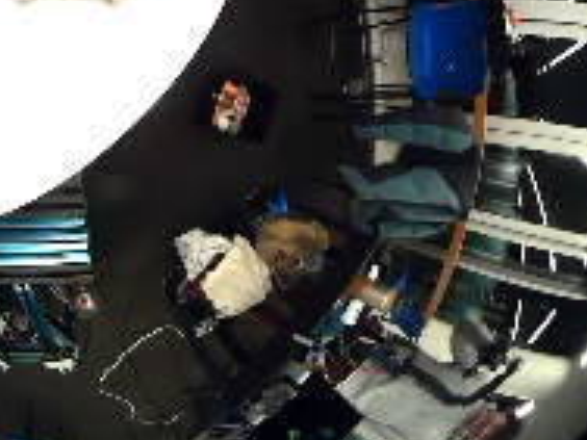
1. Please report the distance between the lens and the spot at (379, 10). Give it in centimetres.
Somewhere near 91.7 cm.
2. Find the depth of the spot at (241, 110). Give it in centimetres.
It's 108.6 cm away.
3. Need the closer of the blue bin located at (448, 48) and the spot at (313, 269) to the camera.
the blue bin located at (448, 48)
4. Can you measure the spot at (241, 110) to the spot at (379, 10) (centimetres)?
About 99.8 cm apart.
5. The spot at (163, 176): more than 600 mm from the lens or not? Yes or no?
yes
